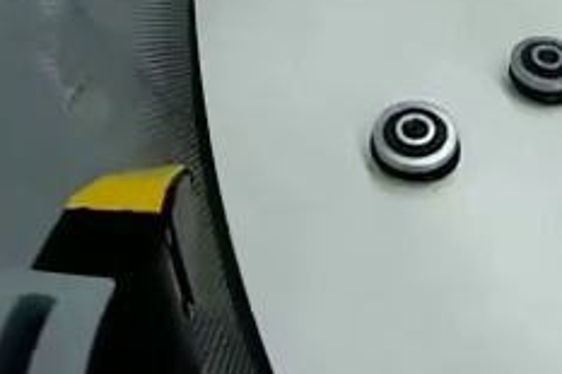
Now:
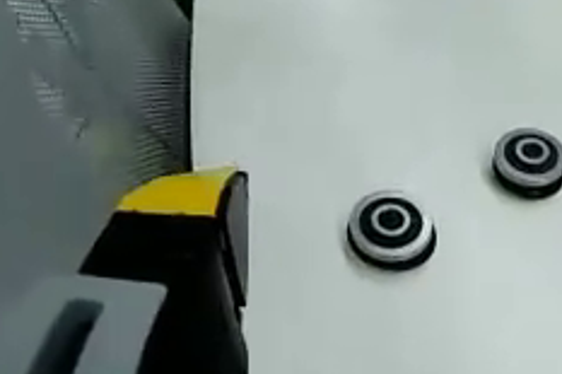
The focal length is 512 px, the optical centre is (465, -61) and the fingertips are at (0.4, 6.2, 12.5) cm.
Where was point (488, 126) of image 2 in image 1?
[500, 37]
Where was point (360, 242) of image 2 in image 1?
[384, 153]
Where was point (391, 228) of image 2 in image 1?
[416, 137]
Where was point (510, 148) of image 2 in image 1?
[526, 54]
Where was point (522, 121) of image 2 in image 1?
[535, 31]
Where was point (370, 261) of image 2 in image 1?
[394, 173]
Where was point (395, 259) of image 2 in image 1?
[421, 170]
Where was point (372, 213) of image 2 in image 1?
[396, 123]
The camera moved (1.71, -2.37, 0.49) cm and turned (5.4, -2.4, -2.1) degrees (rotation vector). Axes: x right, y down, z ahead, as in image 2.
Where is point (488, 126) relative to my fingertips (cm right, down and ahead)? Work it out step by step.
Same point in image 1: (500, 37)
Lens distortion: too large to triangulate
Depth by eye: about 30.9 cm
Right of the camera: about 1.4 cm
Down from the camera: about 11.9 cm
Offset = (right, down, depth) - fingertips = (1.4, 11.9, 30.9) - (0.4, 6.2, 12.5) = (1.0, 5.7, 18.4) cm
Between the fingers? no
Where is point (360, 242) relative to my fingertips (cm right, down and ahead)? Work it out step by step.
Same point in image 1: (384, 153)
Lens distortion: too large to triangulate
Depth by eye: about 20.8 cm
Right of the camera: about -5.0 cm
Down from the camera: about 14.4 cm
Offset = (right, down, depth) - fingertips = (-5.0, 14.4, 20.8) - (0.4, 6.2, 12.5) = (-5.4, 8.2, 8.3) cm
Between the fingers? no
